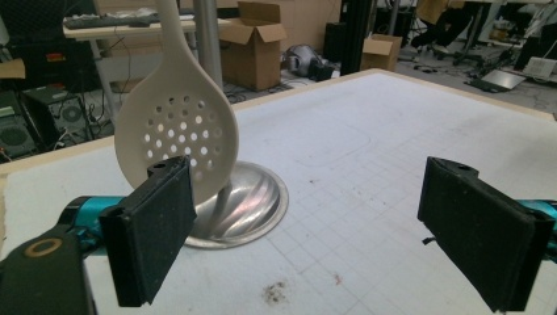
point column 325, row 118 camera depth: 1.7 ft
point column 351, row 15 camera depth: 5.0 ft
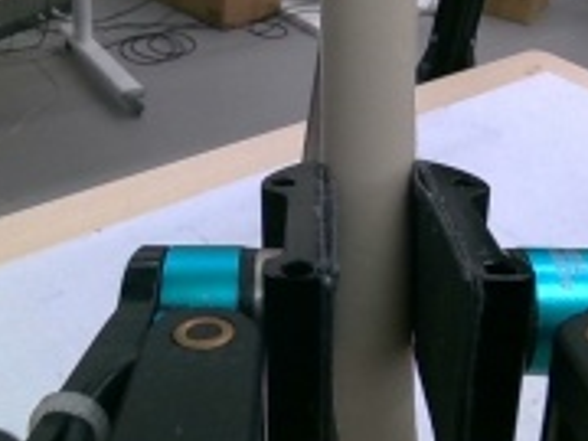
point column 76, row 243 camera depth: 1.7 ft
point column 99, row 86 camera depth: 6.7 ft
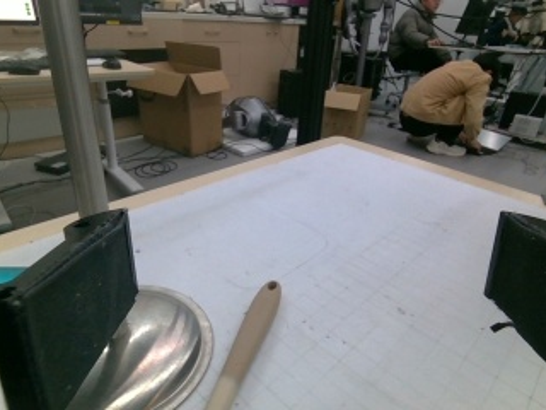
point column 487, row 31 camera depth: 12.0 ft
point column 505, row 291 camera depth: 0.3 ft
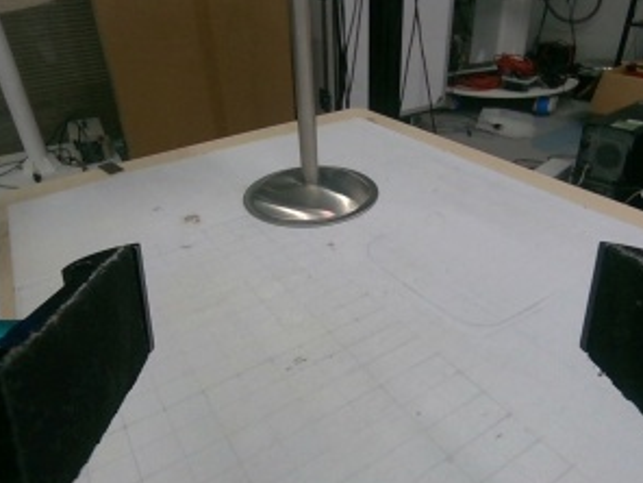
point column 200, row 394 camera depth: 1.0 ft
point column 29, row 168 camera depth: 8.0 ft
